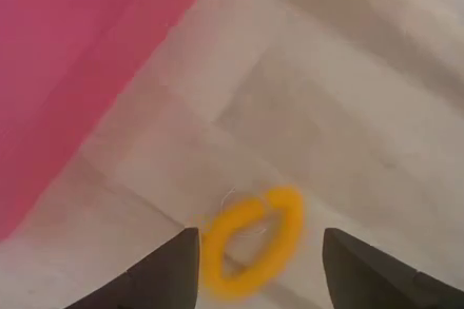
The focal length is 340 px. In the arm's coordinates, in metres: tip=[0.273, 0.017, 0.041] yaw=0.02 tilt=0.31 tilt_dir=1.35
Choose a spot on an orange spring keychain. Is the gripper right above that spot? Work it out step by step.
Orange spring keychain: at (283, 199)
Where the gripper would land: (244, 213)
Error right in the picture: about 0.020 m
Error up in the picture: about 0.007 m
Picture right, in the arm's axes = (cos(yaw), sin(yaw)) = (cos(0.02), sin(0.02)) = (1.000, 0.020)
Picture up, in the arm's axes = (-sin(yaw), cos(yaw)) = (-0.020, 1.000)
Move = error right * picture right + error up * picture up = 0.020 * (1.000, 0.020) + 0.007 * (-0.020, 1.000) = (0.020, 0.007) m
Goal = tip + move = (0.273, 0.017) + (0.020, 0.007) = (0.293, 0.024) m
Distance to move = sqrt(0.020^2 + 0.007^2) = 0.021 m
Lined up (within 0.02 m)? 0.021 >= 0.02, so no
